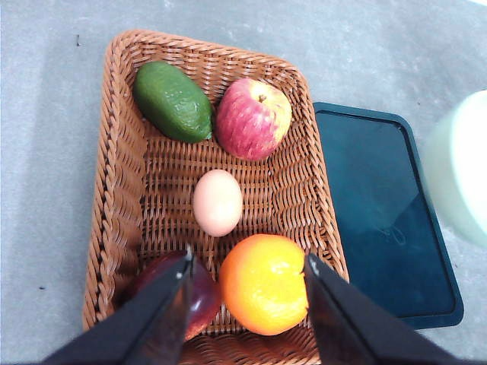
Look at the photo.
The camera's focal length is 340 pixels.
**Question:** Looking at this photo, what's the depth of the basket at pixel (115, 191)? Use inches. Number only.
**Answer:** 10.0

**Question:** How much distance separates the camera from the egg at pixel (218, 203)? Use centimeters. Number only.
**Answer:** 29.1

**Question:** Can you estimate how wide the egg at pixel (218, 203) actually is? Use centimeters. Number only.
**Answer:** 4.3

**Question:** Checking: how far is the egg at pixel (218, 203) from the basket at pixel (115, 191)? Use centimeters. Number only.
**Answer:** 8.1

